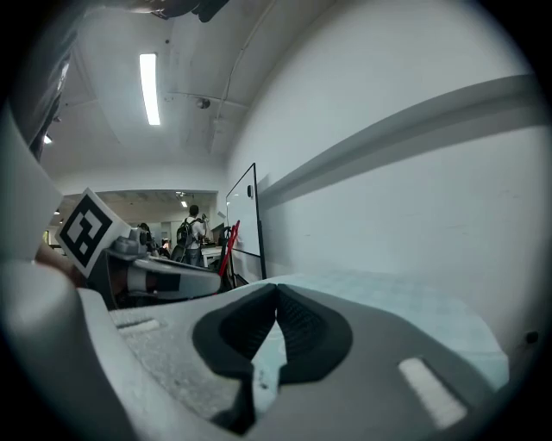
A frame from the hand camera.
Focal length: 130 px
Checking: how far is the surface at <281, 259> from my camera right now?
I'd say 1399 mm.
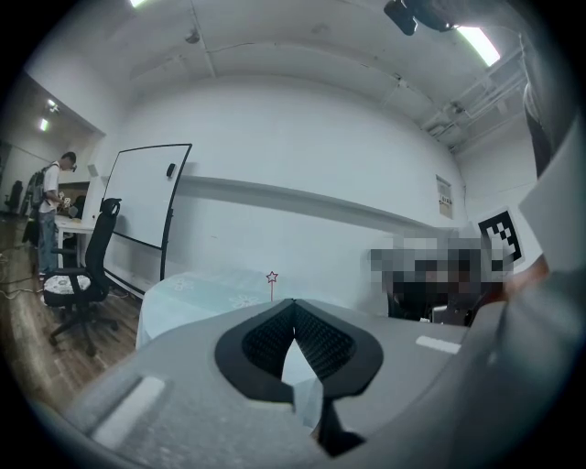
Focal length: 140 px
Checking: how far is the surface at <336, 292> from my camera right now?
I'd say 1235 mm.
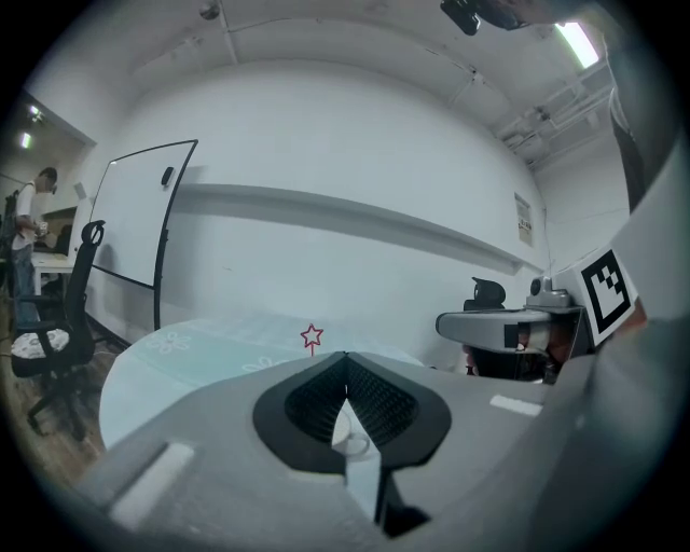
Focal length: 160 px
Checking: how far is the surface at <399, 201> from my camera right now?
I'd say 940 mm.
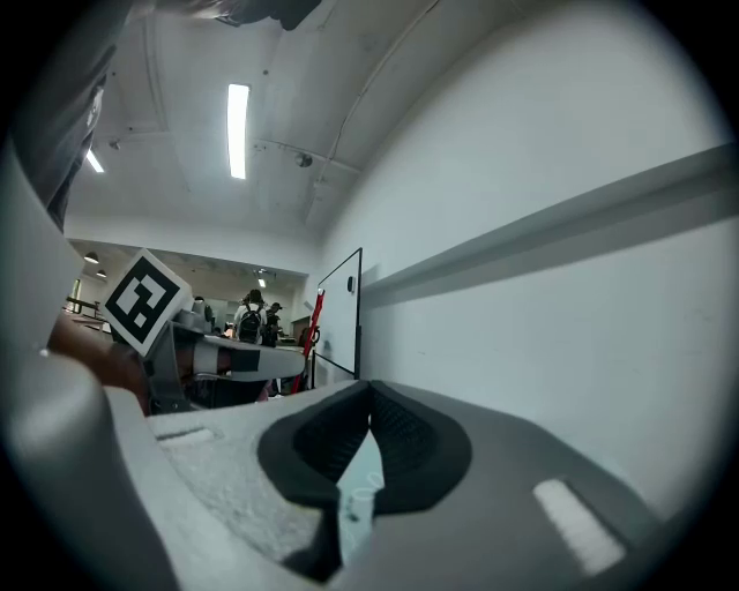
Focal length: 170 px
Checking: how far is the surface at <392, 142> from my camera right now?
I'd say 1401 mm.
